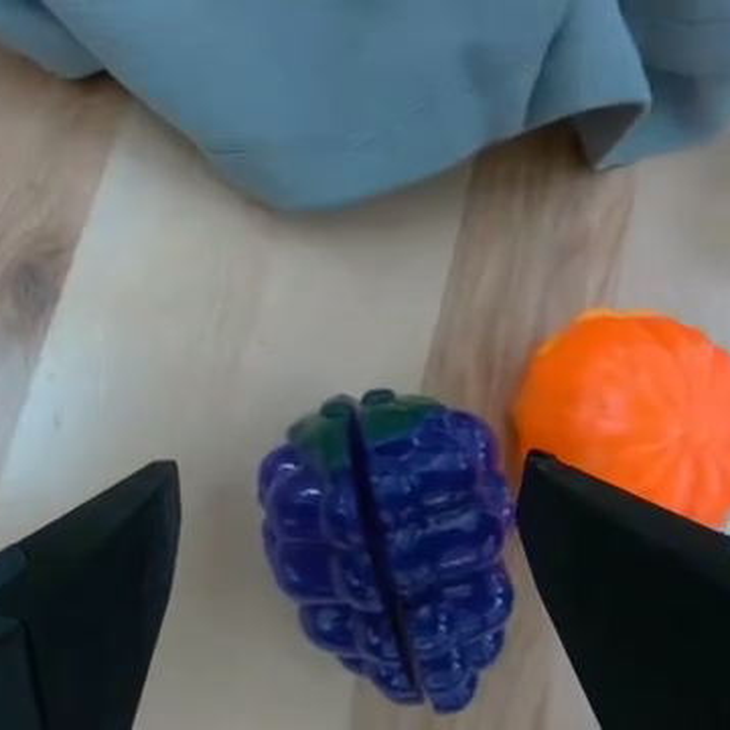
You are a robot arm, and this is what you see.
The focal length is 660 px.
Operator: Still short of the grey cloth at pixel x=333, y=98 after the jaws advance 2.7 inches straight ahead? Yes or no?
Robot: No.
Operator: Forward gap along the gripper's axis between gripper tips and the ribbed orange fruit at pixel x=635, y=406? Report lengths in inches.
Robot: 1.0 inches.
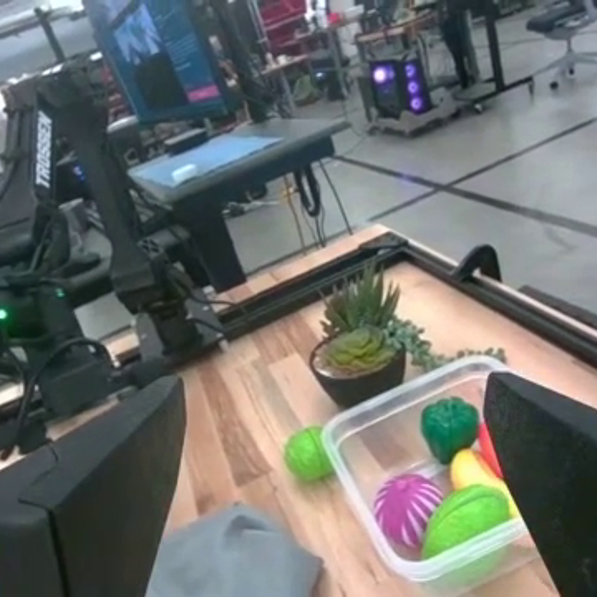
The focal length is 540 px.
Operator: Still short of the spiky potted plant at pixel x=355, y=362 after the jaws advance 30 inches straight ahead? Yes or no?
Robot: No.
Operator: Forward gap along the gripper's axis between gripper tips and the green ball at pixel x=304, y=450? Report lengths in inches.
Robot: 12.6 inches.
